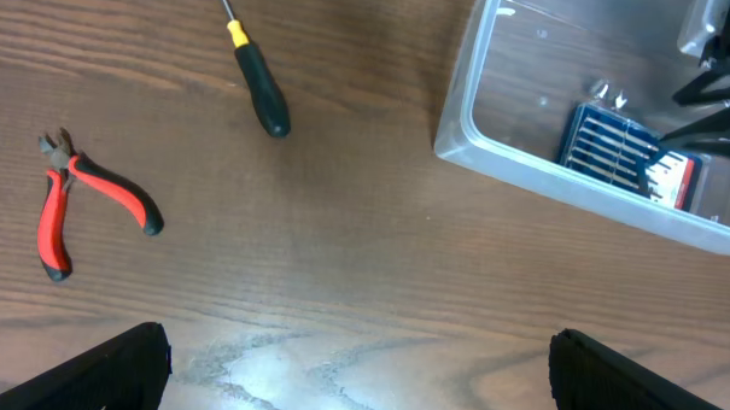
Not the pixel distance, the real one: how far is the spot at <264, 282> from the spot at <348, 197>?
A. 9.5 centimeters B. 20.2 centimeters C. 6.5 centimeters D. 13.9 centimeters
A
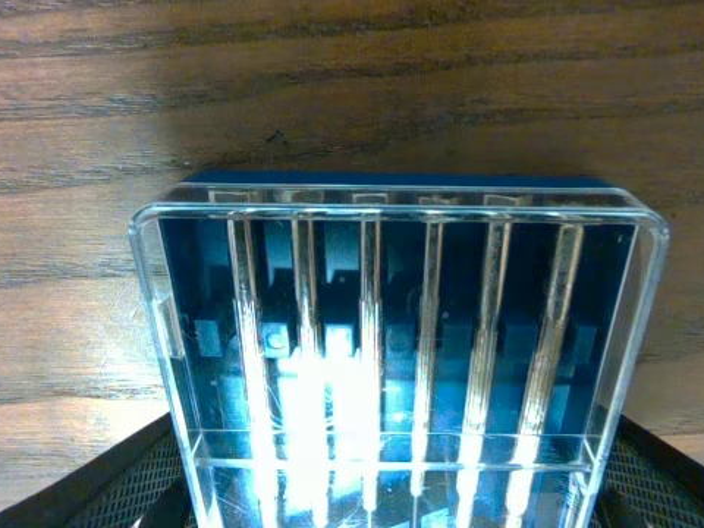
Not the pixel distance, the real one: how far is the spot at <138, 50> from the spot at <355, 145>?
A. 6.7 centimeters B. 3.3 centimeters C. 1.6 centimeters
B
